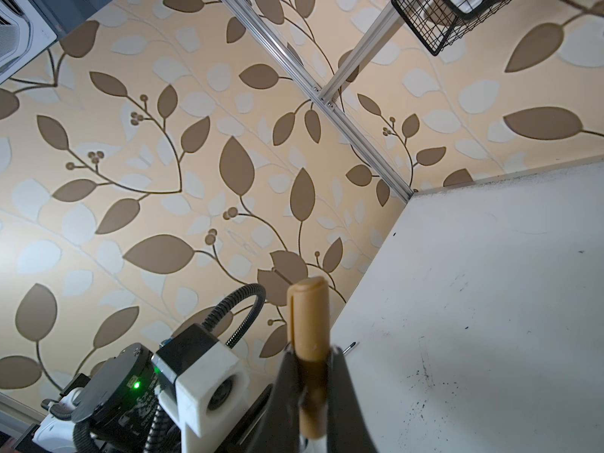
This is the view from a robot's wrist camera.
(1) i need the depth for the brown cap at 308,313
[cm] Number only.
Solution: 8.3
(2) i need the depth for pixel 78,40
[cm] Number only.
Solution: 61.6
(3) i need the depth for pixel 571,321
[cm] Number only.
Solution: 31.3
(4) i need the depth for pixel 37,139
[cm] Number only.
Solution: 59.3
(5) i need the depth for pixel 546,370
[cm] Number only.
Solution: 30.6
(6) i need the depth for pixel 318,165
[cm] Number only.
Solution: 80.8
